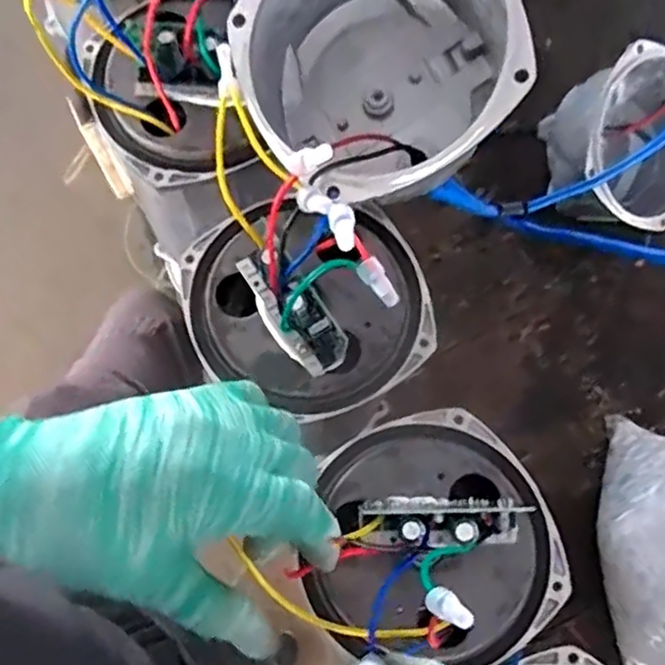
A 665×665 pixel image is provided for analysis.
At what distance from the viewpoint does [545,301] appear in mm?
639

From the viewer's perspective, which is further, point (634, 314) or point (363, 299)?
point (634, 314)

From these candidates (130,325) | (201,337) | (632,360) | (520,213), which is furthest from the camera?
(130,325)

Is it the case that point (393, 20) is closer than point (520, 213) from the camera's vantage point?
Yes

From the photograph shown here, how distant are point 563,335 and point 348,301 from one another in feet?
1.031

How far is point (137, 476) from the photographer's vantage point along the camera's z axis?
0.826 ft

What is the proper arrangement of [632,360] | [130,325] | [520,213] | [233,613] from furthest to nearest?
1. [130,325]
2. [632,360]
3. [520,213]
4. [233,613]

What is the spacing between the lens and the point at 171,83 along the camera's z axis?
0.428 metres

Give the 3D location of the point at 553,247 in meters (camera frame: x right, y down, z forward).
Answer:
(0.204, -0.075, 0.656)

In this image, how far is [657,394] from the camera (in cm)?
61.3

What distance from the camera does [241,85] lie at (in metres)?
0.368

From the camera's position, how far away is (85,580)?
263 millimetres

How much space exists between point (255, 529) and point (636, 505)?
1.156 feet

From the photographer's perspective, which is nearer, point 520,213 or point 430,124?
point 430,124

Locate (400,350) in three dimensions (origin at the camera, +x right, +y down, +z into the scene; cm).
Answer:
(3.7, 1.1, 38.1)

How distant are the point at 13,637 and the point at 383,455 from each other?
7.74 inches

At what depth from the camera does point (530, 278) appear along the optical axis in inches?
25.44

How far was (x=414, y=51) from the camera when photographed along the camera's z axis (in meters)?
0.415

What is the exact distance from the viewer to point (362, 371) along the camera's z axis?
0.375 m

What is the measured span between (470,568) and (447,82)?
27.1cm

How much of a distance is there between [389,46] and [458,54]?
0.039 metres

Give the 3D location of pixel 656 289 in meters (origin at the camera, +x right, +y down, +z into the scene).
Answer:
(0.289, -0.034, 0.631)

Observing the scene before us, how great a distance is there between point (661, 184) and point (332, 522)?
20.43 inches
